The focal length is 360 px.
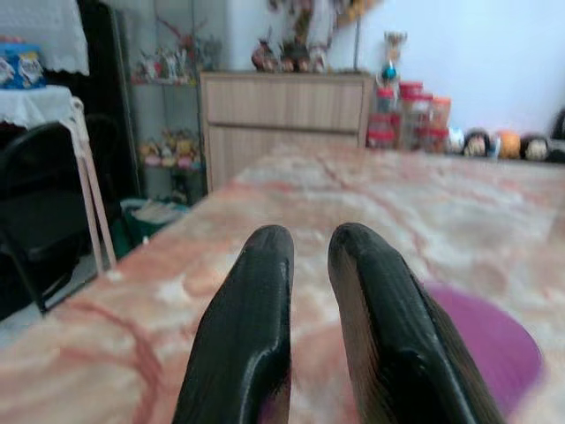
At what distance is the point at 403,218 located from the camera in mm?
498

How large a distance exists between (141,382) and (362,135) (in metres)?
1.134

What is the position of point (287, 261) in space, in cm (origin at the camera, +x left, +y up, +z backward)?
(0.0, -1.1, -8.1)

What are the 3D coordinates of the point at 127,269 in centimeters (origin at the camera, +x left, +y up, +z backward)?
(16.2, -5.8, -36.7)

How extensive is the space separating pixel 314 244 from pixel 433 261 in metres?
0.132

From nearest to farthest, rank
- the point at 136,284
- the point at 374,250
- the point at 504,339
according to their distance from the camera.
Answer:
the point at 374,250 < the point at 504,339 < the point at 136,284

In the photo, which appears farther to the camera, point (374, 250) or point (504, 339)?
point (504, 339)

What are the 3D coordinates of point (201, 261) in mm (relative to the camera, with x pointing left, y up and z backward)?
(89, -52, -384)

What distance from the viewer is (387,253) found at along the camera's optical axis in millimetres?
79

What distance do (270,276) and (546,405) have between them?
10.02 inches

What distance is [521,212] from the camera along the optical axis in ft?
1.760

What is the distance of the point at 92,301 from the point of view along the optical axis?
1.045ft

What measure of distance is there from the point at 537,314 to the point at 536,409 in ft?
0.368

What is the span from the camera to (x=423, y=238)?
1.447ft

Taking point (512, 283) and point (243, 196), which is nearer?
point (512, 283)

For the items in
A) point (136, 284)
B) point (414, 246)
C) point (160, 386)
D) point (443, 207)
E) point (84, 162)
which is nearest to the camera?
point (160, 386)

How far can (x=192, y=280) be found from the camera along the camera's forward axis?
35.2 centimetres

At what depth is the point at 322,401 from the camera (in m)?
0.227

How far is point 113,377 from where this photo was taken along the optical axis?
0.796ft

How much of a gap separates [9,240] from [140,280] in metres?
0.990

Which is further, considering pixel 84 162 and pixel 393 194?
pixel 84 162

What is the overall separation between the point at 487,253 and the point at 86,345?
1.354ft

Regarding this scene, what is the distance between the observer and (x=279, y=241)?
8.8 centimetres
